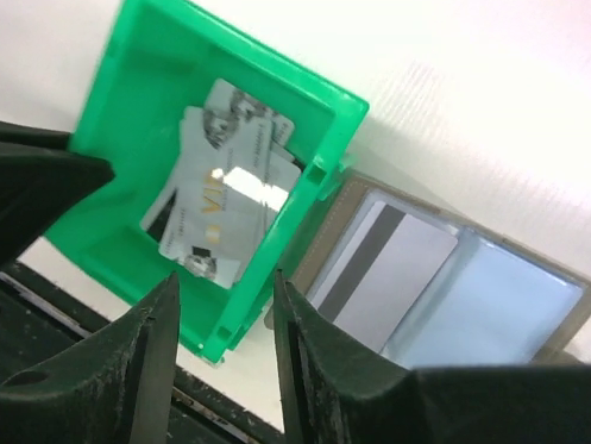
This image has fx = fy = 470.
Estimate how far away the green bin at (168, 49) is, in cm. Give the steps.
Physical span: about 11.8 cm
Edges: (82, 114), (293, 234)
Span in the image = sqrt((293 - 82)^2 + (234 - 114)^2) = 243 px
Depth = focal length * physical span / span in the image = 470 * 11.8 / 243 = 22.8 cm
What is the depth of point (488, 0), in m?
0.234
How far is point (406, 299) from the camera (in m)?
0.270
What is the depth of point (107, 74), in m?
0.219
